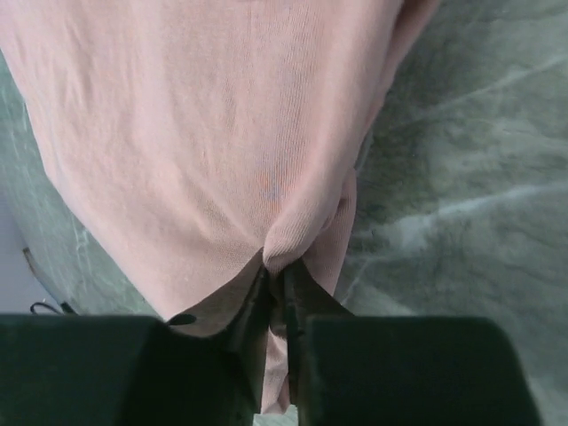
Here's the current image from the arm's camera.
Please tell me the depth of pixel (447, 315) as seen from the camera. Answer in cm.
12
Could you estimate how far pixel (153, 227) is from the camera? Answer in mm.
198
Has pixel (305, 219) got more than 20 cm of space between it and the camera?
No
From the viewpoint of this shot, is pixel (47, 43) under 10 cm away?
No
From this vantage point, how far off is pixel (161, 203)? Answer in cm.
19
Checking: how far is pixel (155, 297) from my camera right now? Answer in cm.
21
